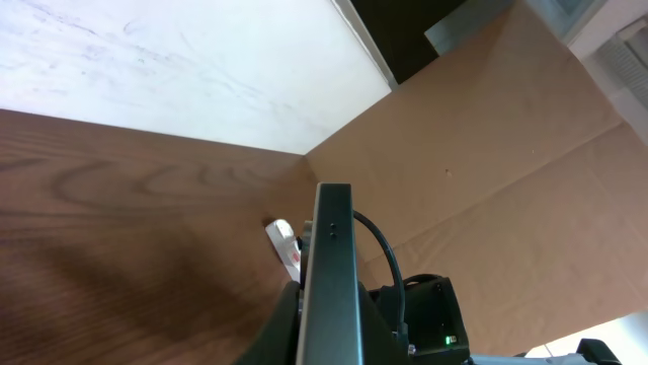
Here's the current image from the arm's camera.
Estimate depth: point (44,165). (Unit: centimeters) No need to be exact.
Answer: About 37cm.
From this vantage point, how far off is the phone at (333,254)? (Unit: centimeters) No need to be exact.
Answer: Somewhere near 9cm.
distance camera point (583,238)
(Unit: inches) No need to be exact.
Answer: About 32in.
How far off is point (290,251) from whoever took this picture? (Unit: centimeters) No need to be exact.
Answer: I'd say 66cm.
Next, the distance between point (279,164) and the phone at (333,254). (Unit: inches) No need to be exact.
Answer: ~34in
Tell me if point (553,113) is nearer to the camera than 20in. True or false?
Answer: false
